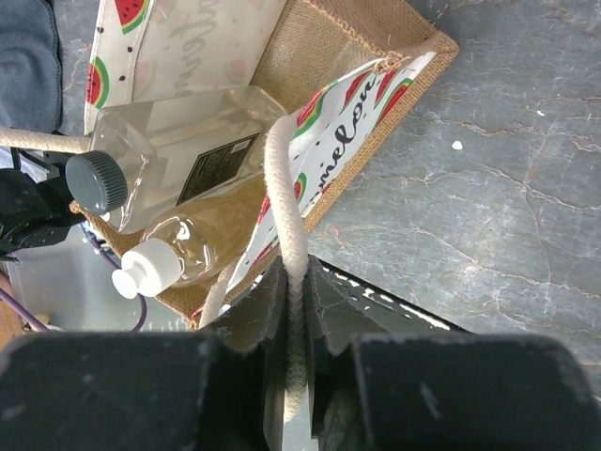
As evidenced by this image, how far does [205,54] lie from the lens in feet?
0.858

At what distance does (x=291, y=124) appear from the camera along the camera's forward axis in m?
0.148

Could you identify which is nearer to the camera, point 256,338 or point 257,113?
point 256,338

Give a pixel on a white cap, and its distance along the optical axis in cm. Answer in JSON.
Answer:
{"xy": [150, 267], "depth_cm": 20.5}

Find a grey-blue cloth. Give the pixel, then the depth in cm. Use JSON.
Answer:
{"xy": [27, 56], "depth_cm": 43.9}

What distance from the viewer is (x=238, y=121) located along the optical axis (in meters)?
0.273

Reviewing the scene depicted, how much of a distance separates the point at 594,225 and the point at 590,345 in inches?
4.03

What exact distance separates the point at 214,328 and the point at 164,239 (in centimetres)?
15.3

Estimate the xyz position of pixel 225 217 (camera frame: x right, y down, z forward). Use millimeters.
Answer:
(-46, -6, 228)

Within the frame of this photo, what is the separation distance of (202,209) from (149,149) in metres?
0.046

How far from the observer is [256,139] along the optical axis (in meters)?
0.287

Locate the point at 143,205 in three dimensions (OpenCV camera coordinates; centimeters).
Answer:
(-9.5, -1.3, 22.0)

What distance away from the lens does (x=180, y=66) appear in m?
0.252

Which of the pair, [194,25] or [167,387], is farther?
[194,25]

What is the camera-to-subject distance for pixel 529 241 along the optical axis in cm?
27.7

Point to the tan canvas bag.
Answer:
[365,56]

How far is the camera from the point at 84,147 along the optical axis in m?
0.240

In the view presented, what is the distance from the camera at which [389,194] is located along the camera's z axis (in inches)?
12.29

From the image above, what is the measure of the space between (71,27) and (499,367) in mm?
516

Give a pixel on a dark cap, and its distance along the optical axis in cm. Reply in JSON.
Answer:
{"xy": [98, 182], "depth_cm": 19.4}
